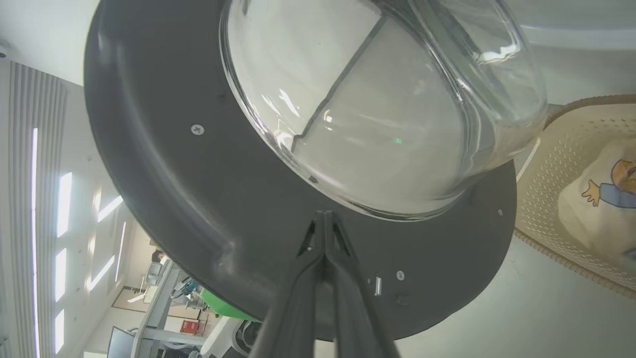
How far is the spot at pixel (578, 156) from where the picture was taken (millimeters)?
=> About 360 millimeters from the camera.
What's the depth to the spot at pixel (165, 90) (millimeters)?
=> Somewhere near 121 millimeters.
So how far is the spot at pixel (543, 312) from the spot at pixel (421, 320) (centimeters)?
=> ~47.6 centimeters
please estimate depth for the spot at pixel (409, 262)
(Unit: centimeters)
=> Depth: 15.1 centimeters.
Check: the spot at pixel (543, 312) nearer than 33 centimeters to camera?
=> Nope
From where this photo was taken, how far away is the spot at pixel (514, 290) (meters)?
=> About 0.494 meters.
